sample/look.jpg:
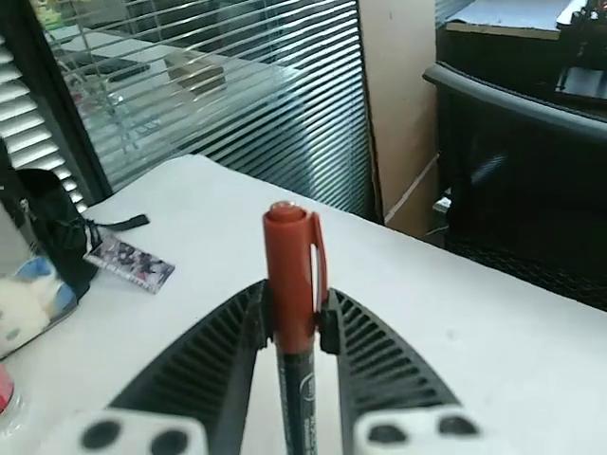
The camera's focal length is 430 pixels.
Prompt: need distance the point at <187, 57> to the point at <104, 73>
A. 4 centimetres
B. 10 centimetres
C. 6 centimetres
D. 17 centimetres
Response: D. 17 centimetres

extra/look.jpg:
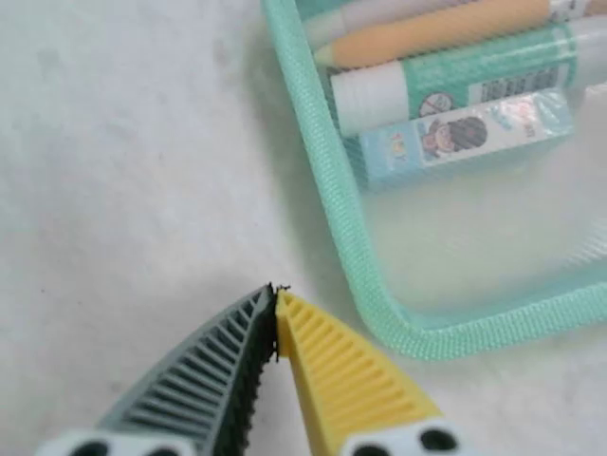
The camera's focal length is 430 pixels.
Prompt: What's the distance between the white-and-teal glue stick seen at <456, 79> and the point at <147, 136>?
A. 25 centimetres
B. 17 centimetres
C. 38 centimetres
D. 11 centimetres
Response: D. 11 centimetres

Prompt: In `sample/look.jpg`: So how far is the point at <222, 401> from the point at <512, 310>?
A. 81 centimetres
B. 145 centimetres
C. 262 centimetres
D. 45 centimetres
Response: D. 45 centimetres

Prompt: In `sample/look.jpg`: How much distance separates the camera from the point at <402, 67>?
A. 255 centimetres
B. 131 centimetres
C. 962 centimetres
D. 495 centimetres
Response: B. 131 centimetres

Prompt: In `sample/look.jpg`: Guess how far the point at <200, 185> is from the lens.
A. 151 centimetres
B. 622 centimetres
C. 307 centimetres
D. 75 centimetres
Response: D. 75 centimetres

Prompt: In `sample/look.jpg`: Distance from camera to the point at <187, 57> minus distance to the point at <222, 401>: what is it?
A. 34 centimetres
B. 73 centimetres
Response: B. 73 centimetres

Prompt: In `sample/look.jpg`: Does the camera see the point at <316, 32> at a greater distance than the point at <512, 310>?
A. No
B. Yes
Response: B. Yes

